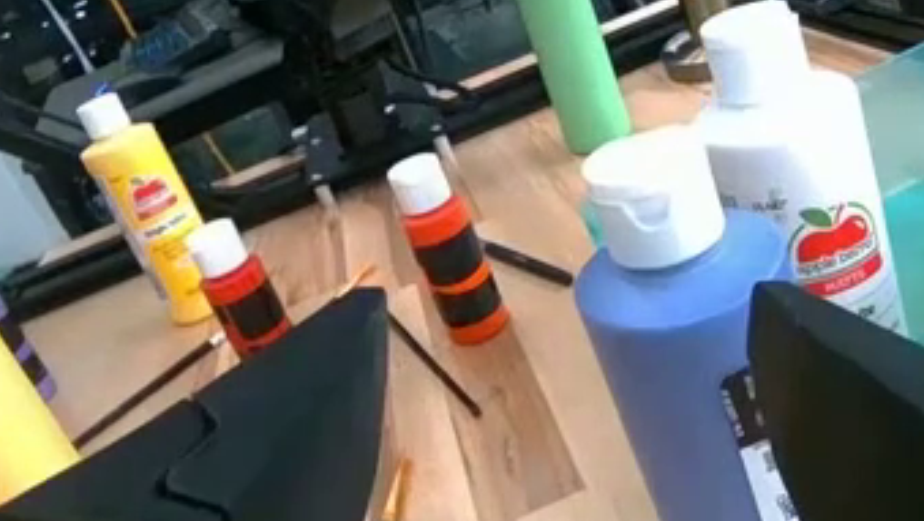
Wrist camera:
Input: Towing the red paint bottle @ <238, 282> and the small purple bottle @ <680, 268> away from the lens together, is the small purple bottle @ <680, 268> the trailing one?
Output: Yes
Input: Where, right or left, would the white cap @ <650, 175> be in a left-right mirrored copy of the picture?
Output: Left
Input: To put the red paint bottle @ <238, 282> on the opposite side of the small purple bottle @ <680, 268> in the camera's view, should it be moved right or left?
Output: Right
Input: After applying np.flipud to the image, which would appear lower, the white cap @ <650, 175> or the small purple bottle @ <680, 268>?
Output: The white cap
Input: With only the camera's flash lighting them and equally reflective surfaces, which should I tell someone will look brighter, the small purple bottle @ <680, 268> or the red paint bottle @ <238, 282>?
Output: The small purple bottle
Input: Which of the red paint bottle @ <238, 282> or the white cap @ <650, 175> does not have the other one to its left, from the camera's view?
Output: The red paint bottle
